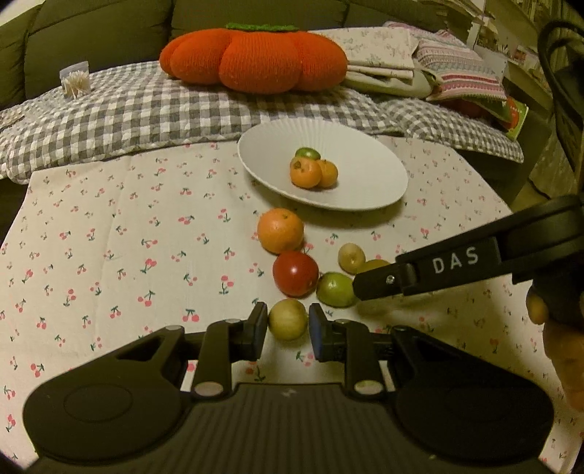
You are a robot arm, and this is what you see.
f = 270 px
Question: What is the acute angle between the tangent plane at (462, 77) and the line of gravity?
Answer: Approximately 51°

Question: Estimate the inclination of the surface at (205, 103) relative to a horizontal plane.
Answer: Approximately 23°

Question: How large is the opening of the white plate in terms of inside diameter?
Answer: Approximately 20cm

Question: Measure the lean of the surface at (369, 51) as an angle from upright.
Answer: Approximately 60°

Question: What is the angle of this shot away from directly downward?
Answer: Approximately 44°

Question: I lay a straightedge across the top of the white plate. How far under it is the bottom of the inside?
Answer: Approximately 4cm

